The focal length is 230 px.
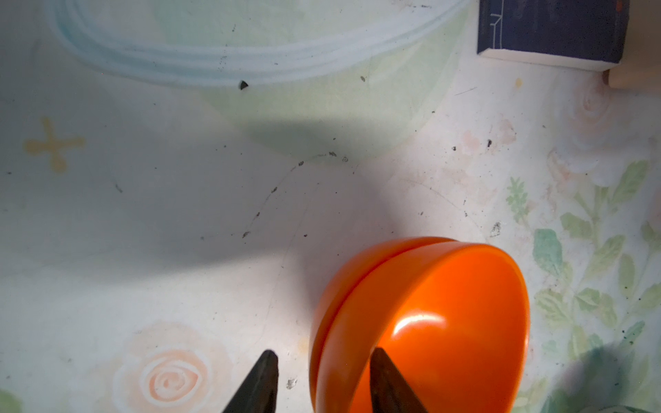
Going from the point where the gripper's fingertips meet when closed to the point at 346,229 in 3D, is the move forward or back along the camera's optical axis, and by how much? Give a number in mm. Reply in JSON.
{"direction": "forward", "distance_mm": 59}

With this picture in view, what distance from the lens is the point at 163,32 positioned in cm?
11.5

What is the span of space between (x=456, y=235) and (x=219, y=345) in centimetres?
18.1

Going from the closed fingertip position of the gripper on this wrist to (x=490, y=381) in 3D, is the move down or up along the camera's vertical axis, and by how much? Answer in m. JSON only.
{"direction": "down", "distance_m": 0.034}

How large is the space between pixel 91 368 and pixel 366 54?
23.0 cm

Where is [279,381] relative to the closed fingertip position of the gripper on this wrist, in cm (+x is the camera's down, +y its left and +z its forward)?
(5.1, 3.0, 6.0)

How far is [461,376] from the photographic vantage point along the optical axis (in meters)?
0.135

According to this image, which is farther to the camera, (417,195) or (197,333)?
(417,195)

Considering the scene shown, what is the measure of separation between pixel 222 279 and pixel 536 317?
10.90 inches

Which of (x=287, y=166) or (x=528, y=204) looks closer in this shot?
(x=287, y=166)

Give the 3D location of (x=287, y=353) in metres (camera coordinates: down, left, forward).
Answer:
(0.082, 0.024, 0.154)

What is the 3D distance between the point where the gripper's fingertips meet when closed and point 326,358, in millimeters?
7

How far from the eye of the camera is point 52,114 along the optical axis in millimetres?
108

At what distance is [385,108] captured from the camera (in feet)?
0.494

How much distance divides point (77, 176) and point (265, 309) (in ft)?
0.382

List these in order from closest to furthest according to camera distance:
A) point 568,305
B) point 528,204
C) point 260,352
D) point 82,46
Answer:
point 82,46, point 260,352, point 528,204, point 568,305

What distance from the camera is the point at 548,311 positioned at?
220 millimetres

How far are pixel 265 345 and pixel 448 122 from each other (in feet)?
0.618

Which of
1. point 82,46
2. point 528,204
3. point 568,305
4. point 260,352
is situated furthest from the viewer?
point 568,305

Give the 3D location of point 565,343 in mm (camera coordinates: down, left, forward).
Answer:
(115, -245, 233)

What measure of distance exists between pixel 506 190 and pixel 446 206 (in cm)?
5.9

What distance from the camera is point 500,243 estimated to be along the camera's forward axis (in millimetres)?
193

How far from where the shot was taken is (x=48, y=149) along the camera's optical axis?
10.9cm

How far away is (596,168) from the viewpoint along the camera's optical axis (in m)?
0.211

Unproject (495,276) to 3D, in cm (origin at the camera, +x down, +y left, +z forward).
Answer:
(2.7, -8.9, 11.9)

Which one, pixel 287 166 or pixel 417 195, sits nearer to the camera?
pixel 287 166

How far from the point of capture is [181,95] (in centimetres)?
12.0
